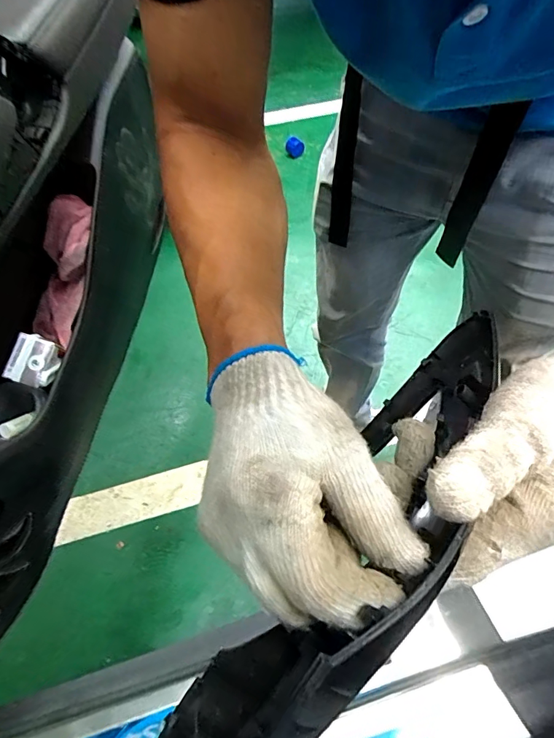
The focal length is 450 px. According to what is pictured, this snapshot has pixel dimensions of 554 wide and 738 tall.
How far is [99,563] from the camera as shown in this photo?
951mm

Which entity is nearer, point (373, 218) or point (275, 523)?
point (275, 523)

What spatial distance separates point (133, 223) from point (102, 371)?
0.206 m

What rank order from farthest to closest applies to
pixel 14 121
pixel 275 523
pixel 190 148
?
1. pixel 14 121
2. pixel 190 148
3. pixel 275 523

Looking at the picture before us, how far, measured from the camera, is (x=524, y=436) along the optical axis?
0.678 feet

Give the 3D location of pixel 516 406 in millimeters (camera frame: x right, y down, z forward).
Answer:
(115, 18, 216)

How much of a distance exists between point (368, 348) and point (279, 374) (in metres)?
0.622

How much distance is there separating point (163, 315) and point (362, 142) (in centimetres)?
82.2

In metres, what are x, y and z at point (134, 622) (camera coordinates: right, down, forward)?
(-0.280, 0.497, 0.882)

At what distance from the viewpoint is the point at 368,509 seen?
0.661 ft

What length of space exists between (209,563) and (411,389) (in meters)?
0.758

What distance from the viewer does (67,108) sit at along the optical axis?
43.2 cm

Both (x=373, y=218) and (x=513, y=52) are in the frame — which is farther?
(x=373, y=218)

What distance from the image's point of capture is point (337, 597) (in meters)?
0.177

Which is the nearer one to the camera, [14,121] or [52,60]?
[14,121]

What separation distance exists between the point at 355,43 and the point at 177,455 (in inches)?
38.03

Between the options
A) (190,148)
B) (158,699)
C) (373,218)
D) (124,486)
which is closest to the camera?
(190,148)

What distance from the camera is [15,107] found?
368 mm

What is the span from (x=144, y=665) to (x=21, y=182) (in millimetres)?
595

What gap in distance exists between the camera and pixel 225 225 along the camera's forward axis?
29.6cm

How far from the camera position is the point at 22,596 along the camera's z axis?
0.470 meters

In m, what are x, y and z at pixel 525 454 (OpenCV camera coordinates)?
(0.113, 0.039, 0.205)

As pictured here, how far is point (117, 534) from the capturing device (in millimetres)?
996
